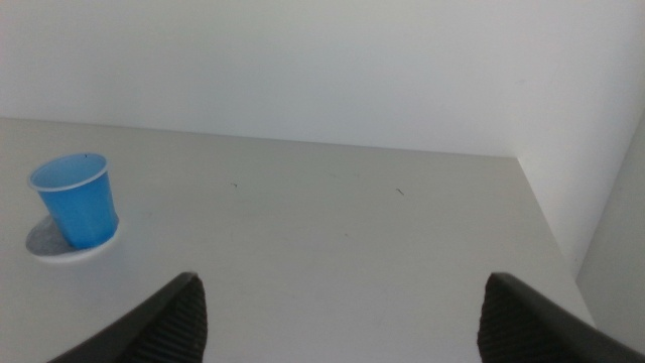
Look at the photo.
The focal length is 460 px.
Whats the length of the cup near x=71, y=182
I need it in inches.
Answer:
3.7
